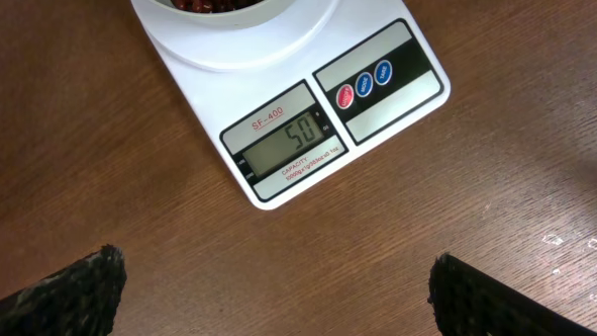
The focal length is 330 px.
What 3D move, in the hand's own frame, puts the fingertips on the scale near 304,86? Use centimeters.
1 right, 2 up, 14 forward
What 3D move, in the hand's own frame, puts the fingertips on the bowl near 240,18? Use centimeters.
2 left, 6 up, 11 forward
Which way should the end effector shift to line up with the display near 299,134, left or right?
right
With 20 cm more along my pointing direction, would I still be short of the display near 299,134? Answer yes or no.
No
